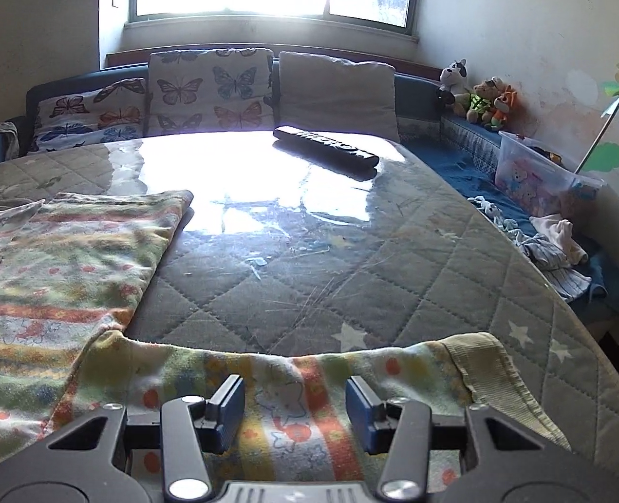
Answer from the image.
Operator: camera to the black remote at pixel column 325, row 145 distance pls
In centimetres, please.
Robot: 47.9 centimetres
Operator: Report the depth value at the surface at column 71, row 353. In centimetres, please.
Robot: 16.6 centimetres
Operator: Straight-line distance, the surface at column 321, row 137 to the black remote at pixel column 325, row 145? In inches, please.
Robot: 1.4 inches
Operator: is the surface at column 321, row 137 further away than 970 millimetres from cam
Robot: No
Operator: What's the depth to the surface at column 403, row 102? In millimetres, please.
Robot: 1837 millimetres
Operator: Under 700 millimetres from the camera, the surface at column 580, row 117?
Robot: No
